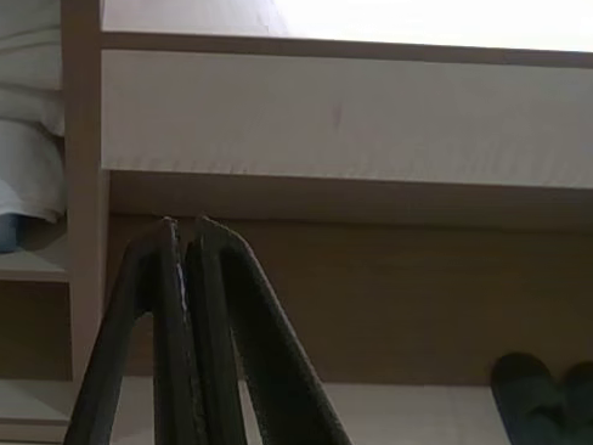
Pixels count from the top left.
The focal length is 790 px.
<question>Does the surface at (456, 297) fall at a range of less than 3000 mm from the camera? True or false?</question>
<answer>true</answer>
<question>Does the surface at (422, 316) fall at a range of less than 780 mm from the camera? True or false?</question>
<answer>false</answer>
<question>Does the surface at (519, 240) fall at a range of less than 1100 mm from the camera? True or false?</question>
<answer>false</answer>
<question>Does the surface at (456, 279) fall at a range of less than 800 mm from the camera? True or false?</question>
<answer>false</answer>
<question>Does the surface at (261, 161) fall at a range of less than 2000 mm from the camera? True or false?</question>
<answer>true</answer>
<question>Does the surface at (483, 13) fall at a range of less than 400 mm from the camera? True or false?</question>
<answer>false</answer>
